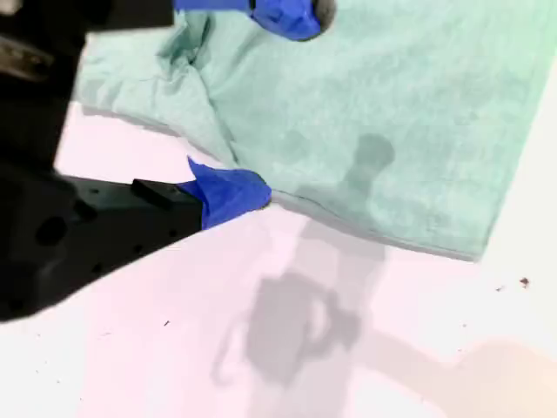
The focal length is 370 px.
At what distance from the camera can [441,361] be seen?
13.3cm

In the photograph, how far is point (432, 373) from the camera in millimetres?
133

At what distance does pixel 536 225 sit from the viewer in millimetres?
130

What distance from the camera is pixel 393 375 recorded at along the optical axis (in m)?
0.139

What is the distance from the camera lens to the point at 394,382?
5.45 inches
